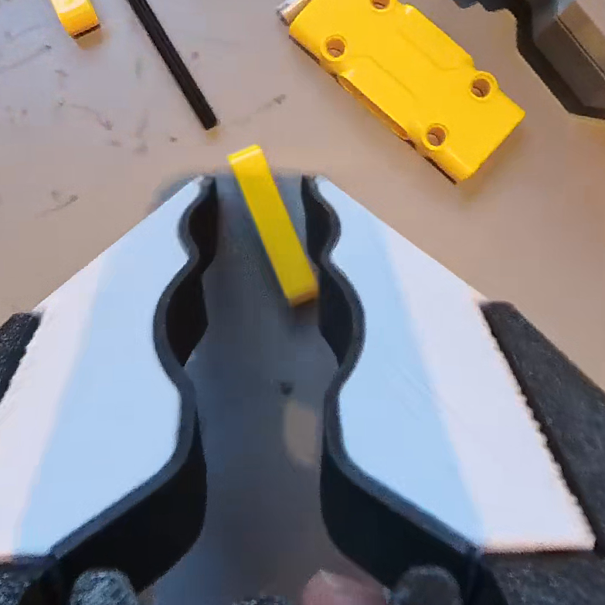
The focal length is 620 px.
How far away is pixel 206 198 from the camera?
125mm

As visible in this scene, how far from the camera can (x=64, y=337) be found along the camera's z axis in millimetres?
88

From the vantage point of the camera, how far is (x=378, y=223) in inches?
4.61

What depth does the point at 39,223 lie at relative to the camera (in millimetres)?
151

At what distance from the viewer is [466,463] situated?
76mm

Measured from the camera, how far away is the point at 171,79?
0.15 meters

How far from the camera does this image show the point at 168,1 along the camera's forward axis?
151 millimetres

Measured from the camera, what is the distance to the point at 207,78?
0.498 ft

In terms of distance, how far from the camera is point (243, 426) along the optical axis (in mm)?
154
